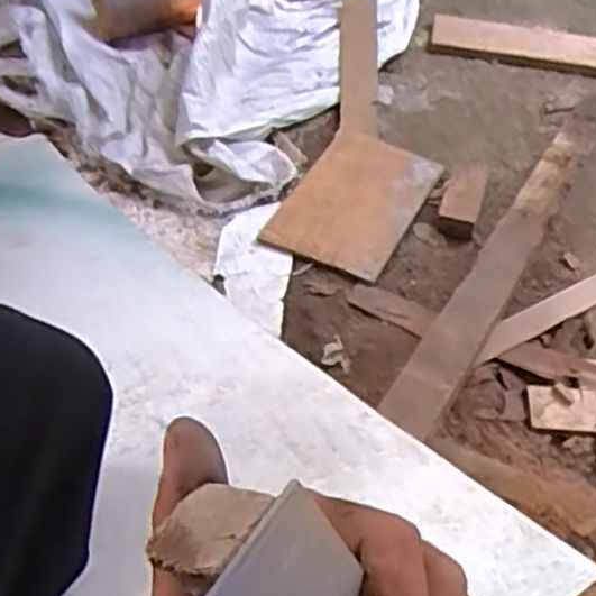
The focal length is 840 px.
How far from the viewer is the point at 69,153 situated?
123.1 centimetres

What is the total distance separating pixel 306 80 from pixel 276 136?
18.1cm

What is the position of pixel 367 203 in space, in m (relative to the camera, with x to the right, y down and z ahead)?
(0.099, -0.134, 1.182)

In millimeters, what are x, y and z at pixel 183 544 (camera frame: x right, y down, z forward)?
(-29, 62, 218)

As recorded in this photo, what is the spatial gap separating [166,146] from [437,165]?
40.2 cm

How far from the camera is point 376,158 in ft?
4.140

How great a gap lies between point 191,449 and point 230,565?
0.133 ft

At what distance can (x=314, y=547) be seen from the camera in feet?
0.726

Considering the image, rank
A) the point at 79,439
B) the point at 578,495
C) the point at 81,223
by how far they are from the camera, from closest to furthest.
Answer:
the point at 79,439, the point at 578,495, the point at 81,223

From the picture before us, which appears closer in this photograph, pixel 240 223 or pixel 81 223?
pixel 81 223

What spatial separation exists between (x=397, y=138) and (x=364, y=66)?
18.9 centimetres

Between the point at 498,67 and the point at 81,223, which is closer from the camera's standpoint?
the point at 81,223

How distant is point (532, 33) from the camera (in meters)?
1.561

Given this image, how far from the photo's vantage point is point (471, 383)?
100.6cm

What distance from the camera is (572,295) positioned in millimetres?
1103

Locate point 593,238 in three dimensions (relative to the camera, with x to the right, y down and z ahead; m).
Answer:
(0.424, -0.086, 1.183)

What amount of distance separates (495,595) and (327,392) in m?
0.242

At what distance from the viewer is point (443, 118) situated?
1.362 metres

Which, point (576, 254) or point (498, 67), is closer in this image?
point (576, 254)

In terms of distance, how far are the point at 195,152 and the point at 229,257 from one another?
173 millimetres

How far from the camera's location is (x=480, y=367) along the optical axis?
3.358 ft

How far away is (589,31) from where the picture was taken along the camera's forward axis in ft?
5.256

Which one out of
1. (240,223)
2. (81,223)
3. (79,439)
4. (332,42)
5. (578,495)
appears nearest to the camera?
(79,439)
